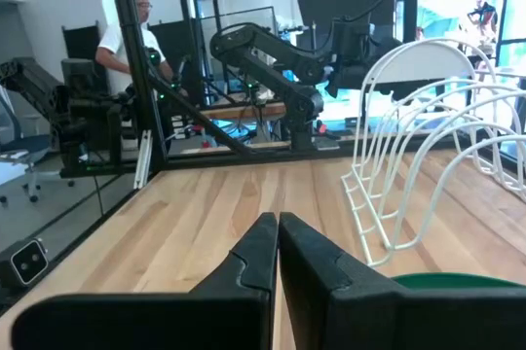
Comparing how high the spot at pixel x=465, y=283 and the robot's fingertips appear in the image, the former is lower.
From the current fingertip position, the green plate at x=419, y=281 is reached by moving 6 inches to the right, 6 inches down and 6 inches forward.
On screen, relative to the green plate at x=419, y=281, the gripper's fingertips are higher.
